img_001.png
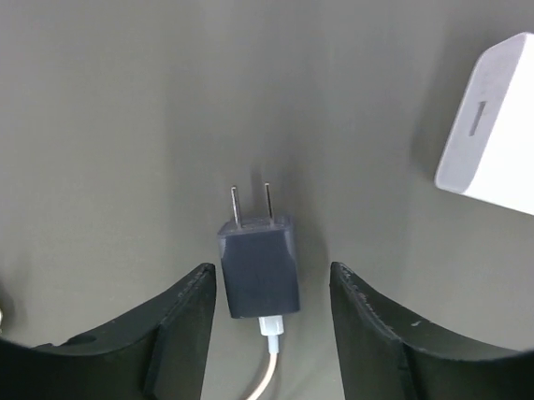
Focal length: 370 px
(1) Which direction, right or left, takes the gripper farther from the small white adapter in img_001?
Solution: Left.
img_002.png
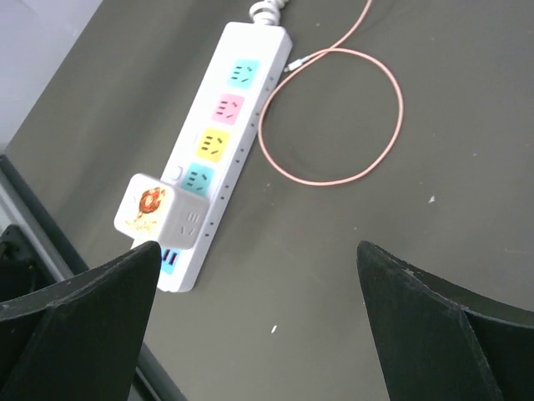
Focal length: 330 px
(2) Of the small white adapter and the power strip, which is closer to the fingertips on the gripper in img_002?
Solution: The small white adapter.
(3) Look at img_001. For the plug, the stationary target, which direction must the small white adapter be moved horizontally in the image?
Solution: Left.
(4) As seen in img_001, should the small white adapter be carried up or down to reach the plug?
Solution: Down.
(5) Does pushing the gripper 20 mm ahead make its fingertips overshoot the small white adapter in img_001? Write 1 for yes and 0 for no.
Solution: 1
